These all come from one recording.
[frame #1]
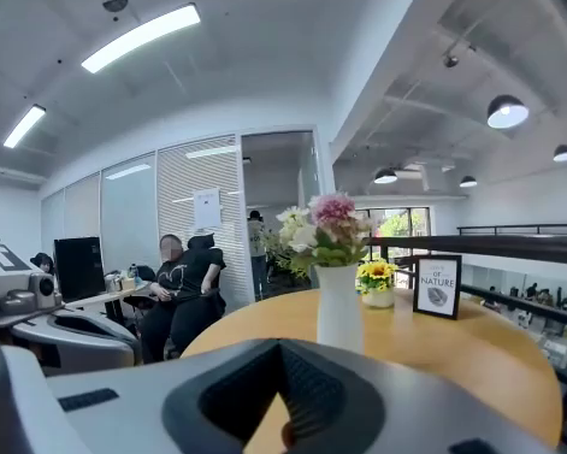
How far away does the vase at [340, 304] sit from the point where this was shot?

0.26 meters

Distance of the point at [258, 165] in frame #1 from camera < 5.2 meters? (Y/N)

Y

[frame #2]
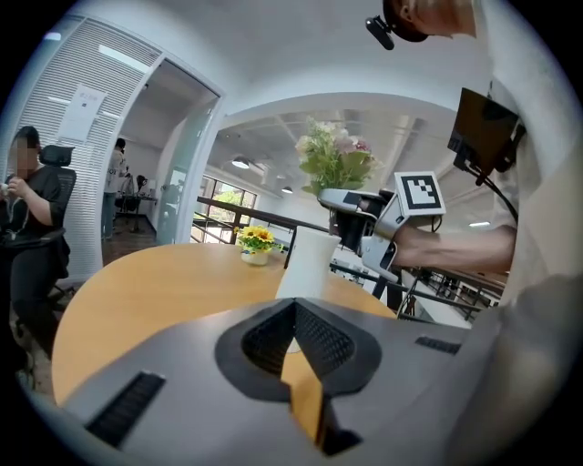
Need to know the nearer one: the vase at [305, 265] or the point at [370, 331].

the point at [370, 331]

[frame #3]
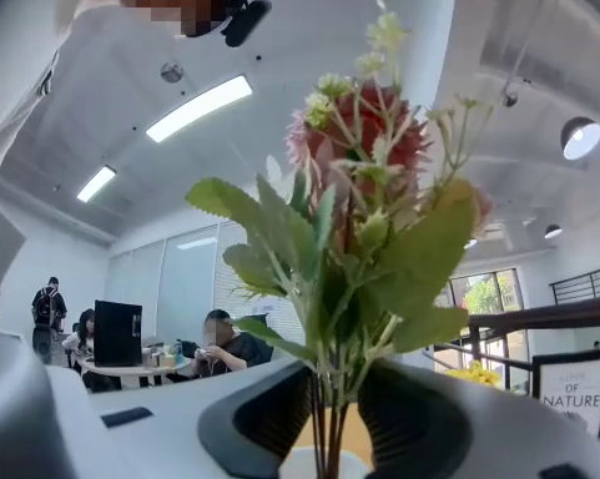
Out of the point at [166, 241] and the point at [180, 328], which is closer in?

the point at [180, 328]

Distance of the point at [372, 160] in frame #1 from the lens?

4.09 meters

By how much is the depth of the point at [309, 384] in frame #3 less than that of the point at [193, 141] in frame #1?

1.86 meters

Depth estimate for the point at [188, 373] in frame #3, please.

1.17 meters

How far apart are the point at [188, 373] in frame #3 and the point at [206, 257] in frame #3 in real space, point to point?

1.33 meters

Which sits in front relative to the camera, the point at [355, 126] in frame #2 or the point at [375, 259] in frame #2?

the point at [375, 259] in frame #2

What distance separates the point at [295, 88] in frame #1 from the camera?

1.94 meters

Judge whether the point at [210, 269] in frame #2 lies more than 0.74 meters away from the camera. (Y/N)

N

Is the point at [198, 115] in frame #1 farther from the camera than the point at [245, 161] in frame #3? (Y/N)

N

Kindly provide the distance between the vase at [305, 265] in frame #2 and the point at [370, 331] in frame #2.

0.15 meters

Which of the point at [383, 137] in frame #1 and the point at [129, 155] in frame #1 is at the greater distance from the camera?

the point at [383, 137] in frame #1

